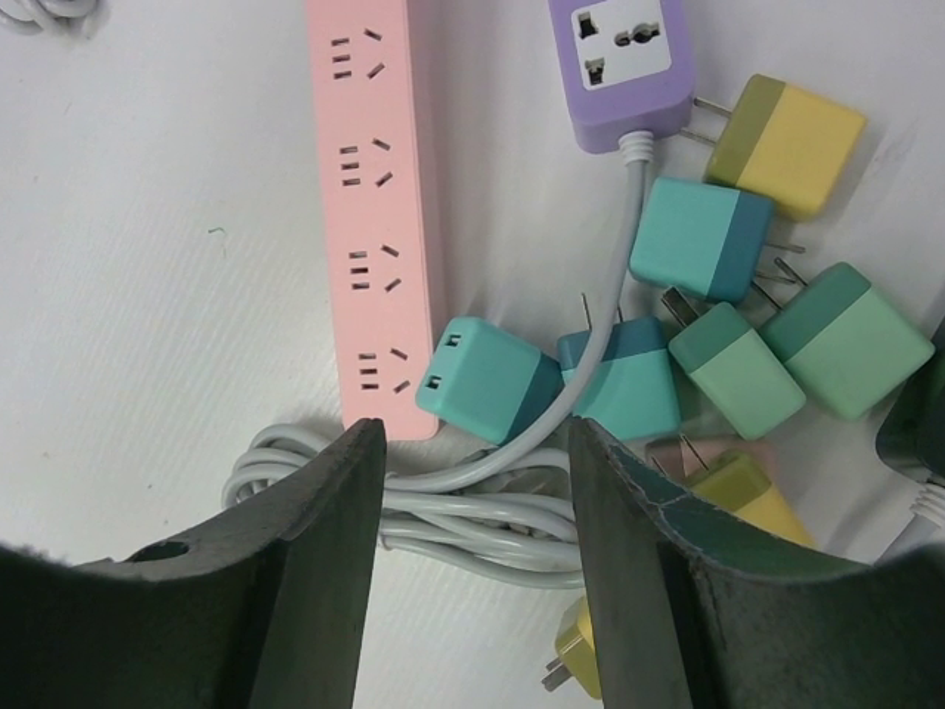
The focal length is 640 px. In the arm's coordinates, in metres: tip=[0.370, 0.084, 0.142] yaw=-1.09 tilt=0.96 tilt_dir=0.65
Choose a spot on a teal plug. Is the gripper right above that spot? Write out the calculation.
Teal plug: pixel (490, 387)
Spot straight below the gripper: (536, 415)
Offset right in the image ≈ -0.017 m
Offset up in the image ≈ 0.011 m
Image right, in the arm's axes = (cos(yaw), sin(yaw)) = (cos(-1.09), sin(-1.09)) = (0.462, -0.887)
Image up, in the arm's axes = (-sin(yaw), cos(yaw)) = (0.887, 0.462)
Move = offset right * image right + offset up * image up = -0.017 * (0.462, -0.887) + 0.011 * (0.887, 0.462) = (0.002, 0.020) m
Target = tip + move = (0.370, 0.084) + (0.002, 0.020) = (0.372, 0.104) m
Distance to move = sqrt(0.002^2 + 0.020^2) = 0.02010 m
Lined up (within 0.02 m)? 0.02010 >= 0.02, so no
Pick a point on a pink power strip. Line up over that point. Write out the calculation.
Pink power strip: pixel (381, 229)
Spot straight below the gripper: (536, 415)
Offset right in the image ≈ -0.062 m
Offset up in the image ≈ 0.074 m
Image right, in the arm's axes = (cos(yaw), sin(yaw)) = (cos(-1.09), sin(-1.09)) = (0.462, -0.887)
Image up, in the arm's axes = (-sin(yaw), cos(yaw)) = (0.887, 0.462)
Move = offset right * image right + offset up * image up = -0.062 * (0.462, -0.887) + 0.074 * (0.887, 0.462) = (0.037, 0.089) m
Target = tip + move = (0.370, 0.084) + (0.037, 0.089) = (0.407, 0.173) m
Distance to move = sqrt(0.037^2 + 0.089^2) = 0.096 m
Already lined up (within 0.02 m)? 0.096 >= 0.02, so no
